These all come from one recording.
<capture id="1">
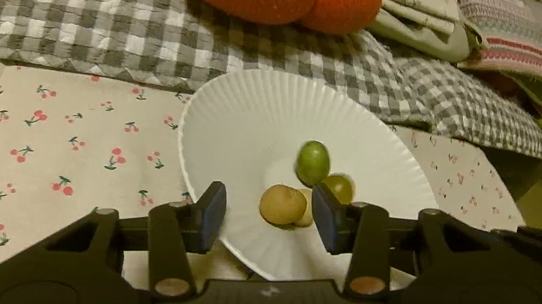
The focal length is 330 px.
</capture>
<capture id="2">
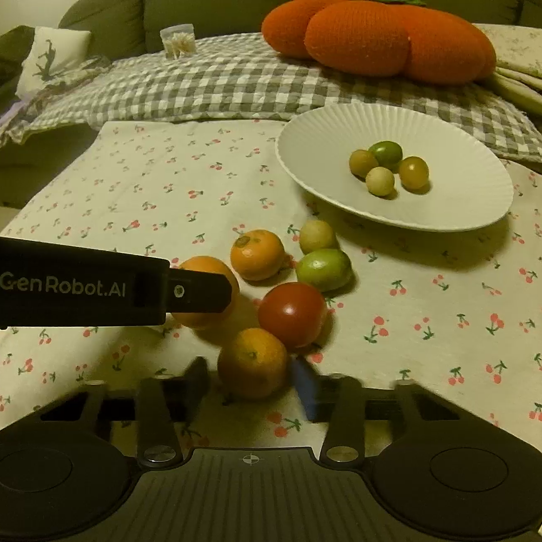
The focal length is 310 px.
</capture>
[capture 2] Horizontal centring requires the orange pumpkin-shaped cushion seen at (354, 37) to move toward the left.
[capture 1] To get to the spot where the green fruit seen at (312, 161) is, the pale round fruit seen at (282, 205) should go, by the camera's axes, 2.3cm right, 2.3cm up and 3.7cm forward.
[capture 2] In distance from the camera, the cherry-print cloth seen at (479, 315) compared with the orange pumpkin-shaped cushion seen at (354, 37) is closer.
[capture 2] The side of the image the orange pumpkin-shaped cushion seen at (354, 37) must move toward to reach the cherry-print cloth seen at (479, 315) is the right.
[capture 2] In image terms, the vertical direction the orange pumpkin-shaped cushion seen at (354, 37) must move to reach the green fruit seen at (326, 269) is down.
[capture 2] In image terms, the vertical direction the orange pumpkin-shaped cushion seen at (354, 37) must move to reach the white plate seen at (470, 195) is down.
